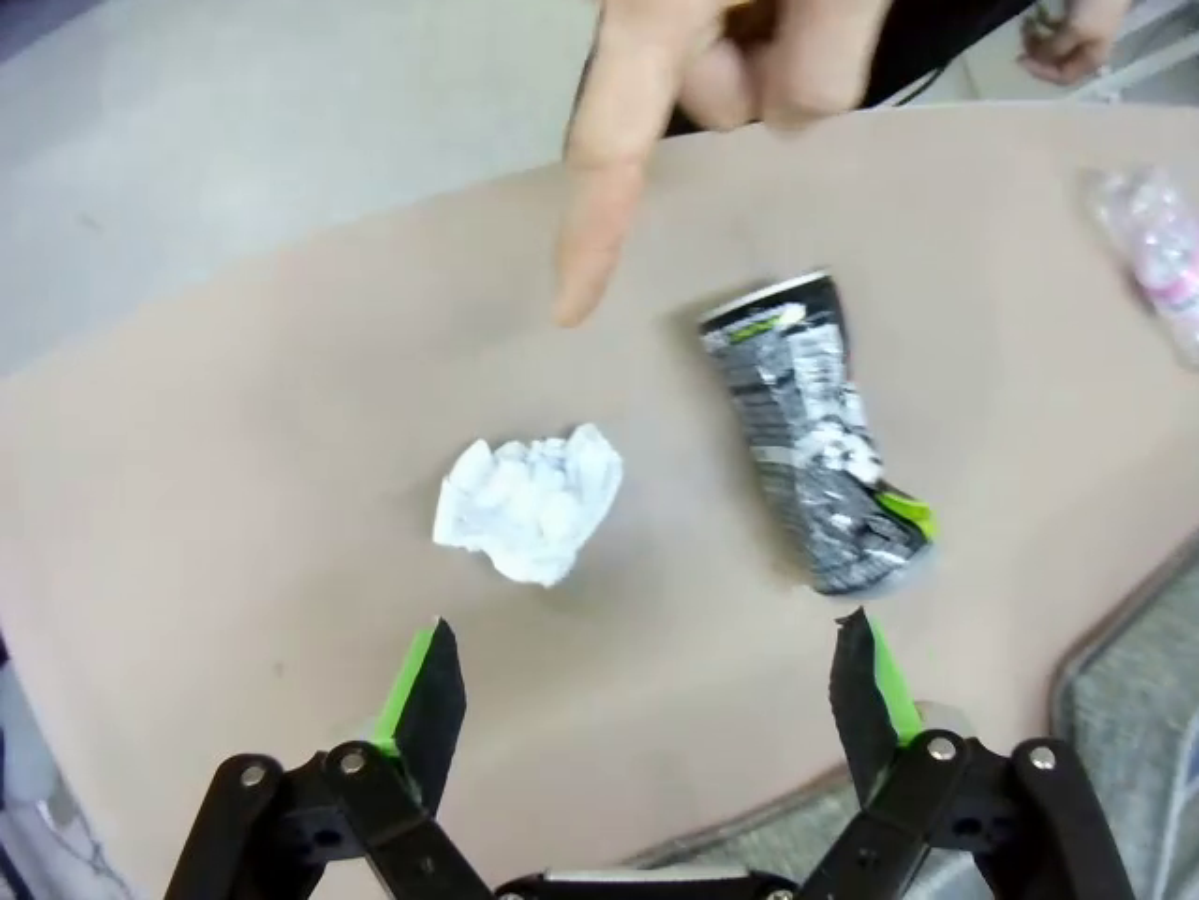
estimated width of the crumpled white paper ball	5 cm
the black-and-silver can range from camera	22 cm
the crumpled white paper ball observed depth	22 cm
